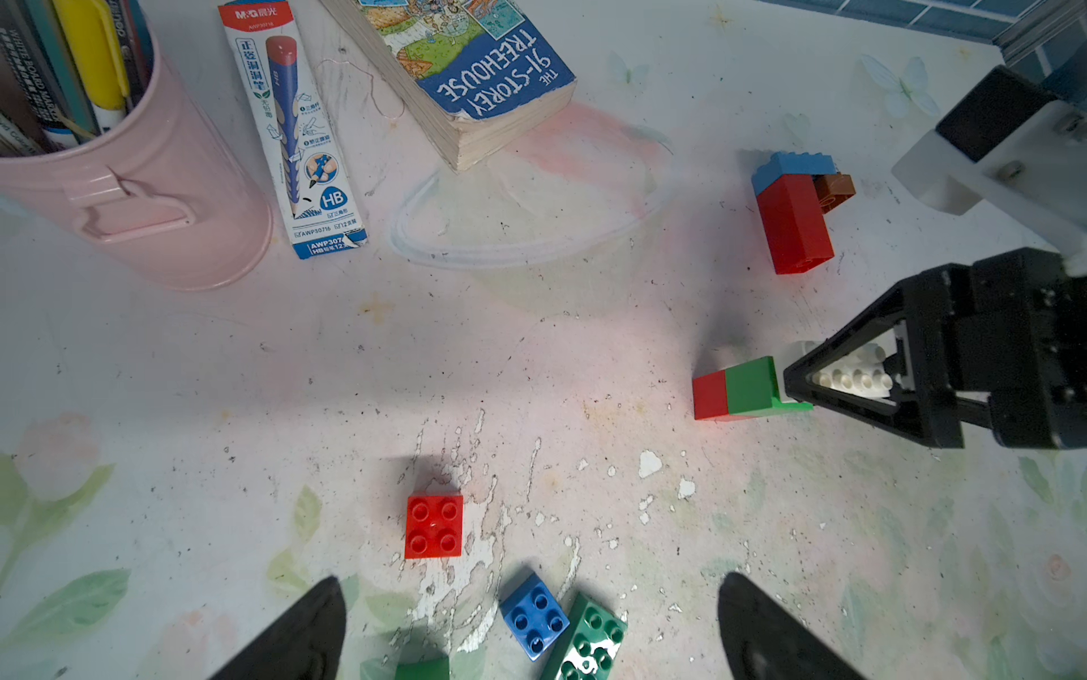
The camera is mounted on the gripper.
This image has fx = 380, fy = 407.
Planning a pinch grasp: is the red square at <436, 513> narrower than the 1 centimeter finger gap? Answer in JSON.
=> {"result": false}
For the pencil box at <319, 206> and the red square at <436, 513>, whose distance to the camera is larger? Answer in JSON.
=> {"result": "pencil box"}
How wide is the blue square at <538, 621> where the fingers would close on it, in centimeters? A rough figure will do. Answer in JSON.
=> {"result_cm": 3}
The book at <481, 79> — depth, in centimeters? A rough figure will do. Answer in JSON.
=> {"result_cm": 29}
From this vantage point, how far off is the pink pen cup at <153, 190>, in centimeters? A rough figure will do. Answer in JSON.
=> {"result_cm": 18}
